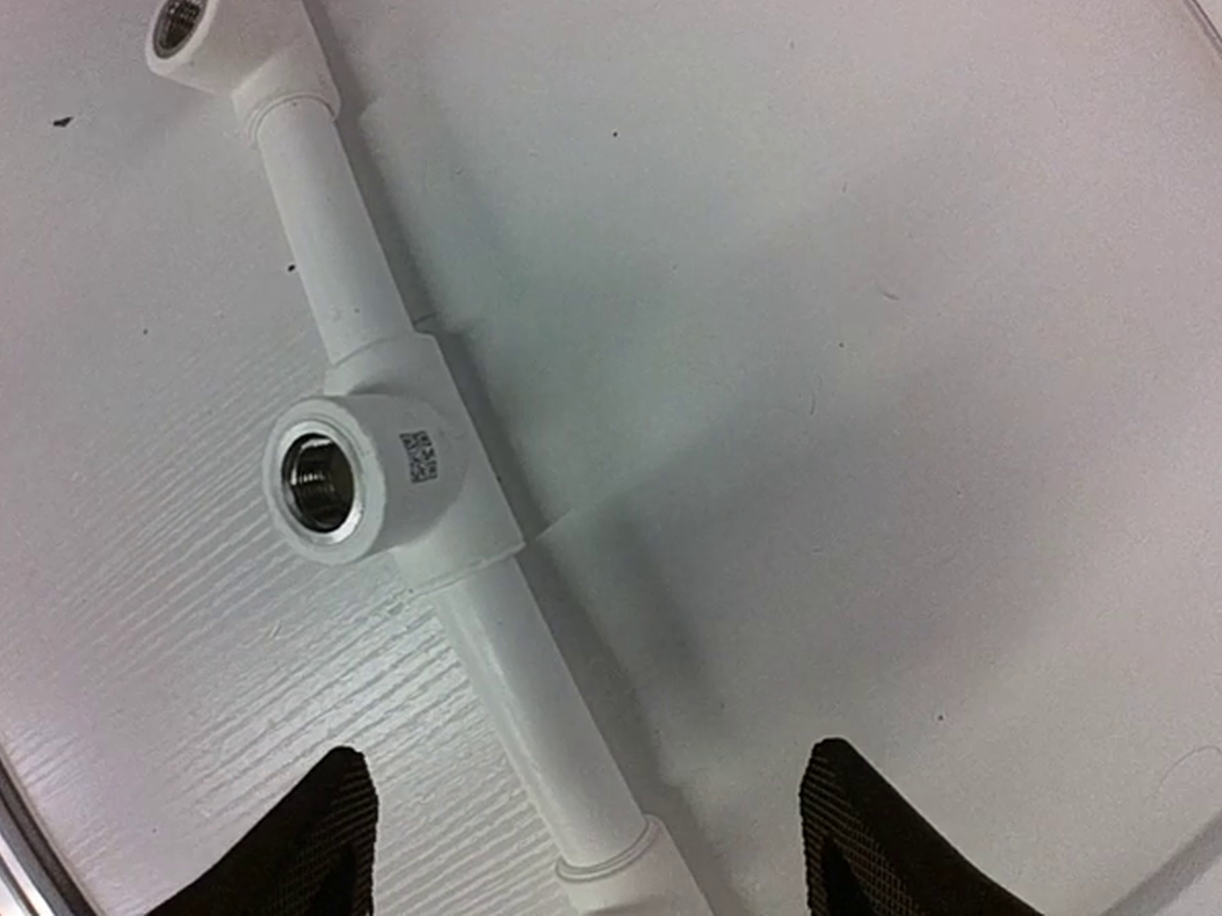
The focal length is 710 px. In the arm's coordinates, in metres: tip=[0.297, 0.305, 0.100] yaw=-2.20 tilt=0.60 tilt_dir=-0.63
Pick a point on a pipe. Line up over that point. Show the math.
Pipe: at (522, 689)
Going straight down, the gripper lands at: (597, 655)
Gap right in the image ≈ -0.019 m
Gap up in the image ≈ -0.006 m
Image right, in the arm's axes = (cos(yaw), sin(yaw)) = (cos(-2.20), sin(-2.20)) = (-0.589, -0.808)
Image up, in the arm's axes = (-sin(yaw), cos(yaw)) = (0.808, -0.589)
Move = gap right × image right + gap up × image up = -0.019 × (-0.589, -0.808) + (-0.006) × (0.808, -0.589) = (0.006, 0.019) m
Goal = tip + move = (0.297, 0.305) + (0.006, 0.019) = (0.303, 0.324) m
Distance to move = √(0.006² + 0.019²) = 0.01992 m
Lined up before moving (within 0.02 m)? 0.01992 < 0.02, so yes
